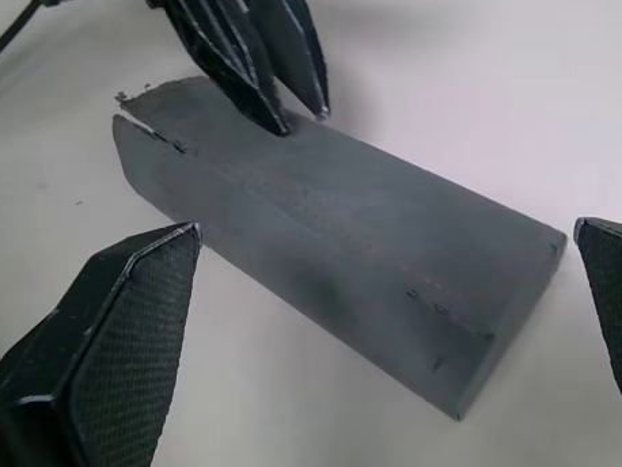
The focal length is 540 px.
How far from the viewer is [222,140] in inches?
7.15

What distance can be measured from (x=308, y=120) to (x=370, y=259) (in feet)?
0.211

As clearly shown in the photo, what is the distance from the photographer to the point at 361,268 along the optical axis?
0.492 ft

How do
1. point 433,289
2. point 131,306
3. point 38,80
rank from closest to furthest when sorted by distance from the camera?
point 131,306
point 433,289
point 38,80

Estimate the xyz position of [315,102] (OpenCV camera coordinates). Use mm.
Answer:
(2, -46, 187)

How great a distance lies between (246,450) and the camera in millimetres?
153

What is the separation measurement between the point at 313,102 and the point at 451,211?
65 millimetres

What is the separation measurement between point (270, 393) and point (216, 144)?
0.268 ft

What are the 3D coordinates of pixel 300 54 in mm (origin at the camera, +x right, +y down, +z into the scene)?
(-3, -62, 184)

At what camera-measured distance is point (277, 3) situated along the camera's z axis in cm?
18.2

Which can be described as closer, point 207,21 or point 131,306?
point 131,306

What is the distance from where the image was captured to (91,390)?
63 millimetres

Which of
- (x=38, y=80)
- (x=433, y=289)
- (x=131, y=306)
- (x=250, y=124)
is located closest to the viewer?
(x=131, y=306)

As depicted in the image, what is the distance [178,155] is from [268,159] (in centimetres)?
3.3

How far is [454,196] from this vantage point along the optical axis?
0.161 m

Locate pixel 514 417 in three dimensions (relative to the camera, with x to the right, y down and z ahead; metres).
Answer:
(0.055, 0.050, 0.146)

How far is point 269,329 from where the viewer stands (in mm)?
179

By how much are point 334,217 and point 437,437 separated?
67 mm

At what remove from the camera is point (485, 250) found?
0.474ft

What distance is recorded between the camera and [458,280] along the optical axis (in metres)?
0.138

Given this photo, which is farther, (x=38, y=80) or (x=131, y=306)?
(x=38, y=80)

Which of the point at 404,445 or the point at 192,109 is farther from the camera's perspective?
the point at 192,109

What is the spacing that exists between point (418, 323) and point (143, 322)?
0.085 m
